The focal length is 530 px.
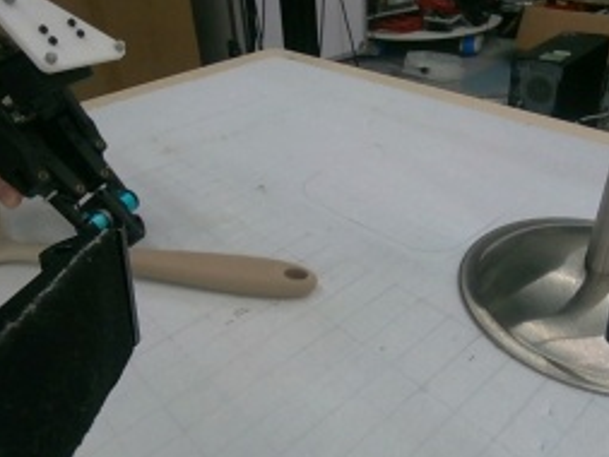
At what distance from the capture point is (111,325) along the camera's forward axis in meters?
0.085

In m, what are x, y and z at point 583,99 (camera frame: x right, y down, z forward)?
(0.920, -0.424, 1.695)

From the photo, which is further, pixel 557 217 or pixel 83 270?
pixel 557 217

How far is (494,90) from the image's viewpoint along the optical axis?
243.8cm

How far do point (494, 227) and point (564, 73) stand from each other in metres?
1.448

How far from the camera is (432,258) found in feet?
1.073

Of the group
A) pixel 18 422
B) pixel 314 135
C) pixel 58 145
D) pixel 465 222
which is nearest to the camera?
pixel 18 422

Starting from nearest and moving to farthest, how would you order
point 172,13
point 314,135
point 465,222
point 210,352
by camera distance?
point 210,352, point 465,222, point 314,135, point 172,13

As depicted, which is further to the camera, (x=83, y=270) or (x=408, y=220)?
(x=408, y=220)

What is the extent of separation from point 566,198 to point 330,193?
0.172 m

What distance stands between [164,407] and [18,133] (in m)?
0.174

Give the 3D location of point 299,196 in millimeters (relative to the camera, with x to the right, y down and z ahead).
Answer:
(-3, -25, 406)

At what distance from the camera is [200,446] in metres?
0.229

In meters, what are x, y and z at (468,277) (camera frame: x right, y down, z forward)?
(0.096, 0.029, 0.304)

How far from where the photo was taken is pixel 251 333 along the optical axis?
0.285 metres

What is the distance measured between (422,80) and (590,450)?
259.4cm

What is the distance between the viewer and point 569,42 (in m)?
1.716

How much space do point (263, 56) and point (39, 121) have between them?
1.608 feet

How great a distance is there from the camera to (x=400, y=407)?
237mm

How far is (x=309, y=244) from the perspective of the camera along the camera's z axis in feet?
1.151

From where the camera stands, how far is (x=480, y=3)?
10.022 feet

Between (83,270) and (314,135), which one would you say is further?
(314,135)

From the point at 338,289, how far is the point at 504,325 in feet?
0.308
